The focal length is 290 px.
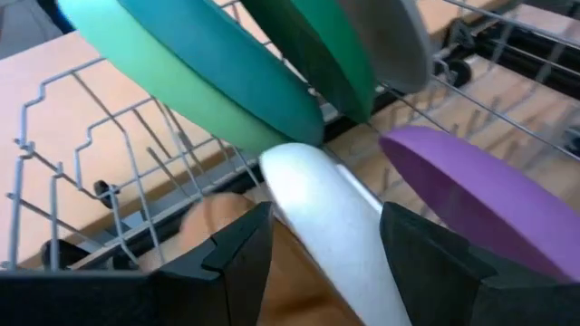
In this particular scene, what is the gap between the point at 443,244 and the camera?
0.070 meters

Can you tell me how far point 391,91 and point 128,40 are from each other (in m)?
0.351

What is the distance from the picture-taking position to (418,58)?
0.266 meters

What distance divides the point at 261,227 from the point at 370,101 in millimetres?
213

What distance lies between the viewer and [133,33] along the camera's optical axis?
0.597 ft

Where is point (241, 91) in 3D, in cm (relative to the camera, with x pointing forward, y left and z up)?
(19.7, 3.4, 5.1)

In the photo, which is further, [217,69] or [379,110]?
[379,110]

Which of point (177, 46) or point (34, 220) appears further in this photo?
point (34, 220)

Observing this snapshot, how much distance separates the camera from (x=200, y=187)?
1.301ft

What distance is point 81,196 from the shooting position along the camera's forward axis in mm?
433

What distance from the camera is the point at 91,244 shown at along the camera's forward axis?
14.84 inches

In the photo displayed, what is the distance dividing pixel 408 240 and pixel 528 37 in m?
0.562

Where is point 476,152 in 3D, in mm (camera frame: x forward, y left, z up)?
(150, -95, 7)

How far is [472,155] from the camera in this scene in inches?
5.82

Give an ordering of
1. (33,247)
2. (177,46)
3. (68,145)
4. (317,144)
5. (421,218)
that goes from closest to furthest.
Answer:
(421,218) < (177,46) < (317,144) < (33,247) < (68,145)

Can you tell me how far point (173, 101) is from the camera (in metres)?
0.187

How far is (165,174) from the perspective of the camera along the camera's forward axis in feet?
1.398

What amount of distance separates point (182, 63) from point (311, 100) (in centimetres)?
10.7

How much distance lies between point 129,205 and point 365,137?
34.5cm

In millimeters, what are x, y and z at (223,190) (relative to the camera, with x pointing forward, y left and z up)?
(382, 90, -32)

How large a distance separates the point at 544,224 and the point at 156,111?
0.534 meters

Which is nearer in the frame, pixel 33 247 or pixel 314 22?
pixel 314 22

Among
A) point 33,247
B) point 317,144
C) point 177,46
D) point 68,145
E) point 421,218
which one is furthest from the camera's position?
point 68,145
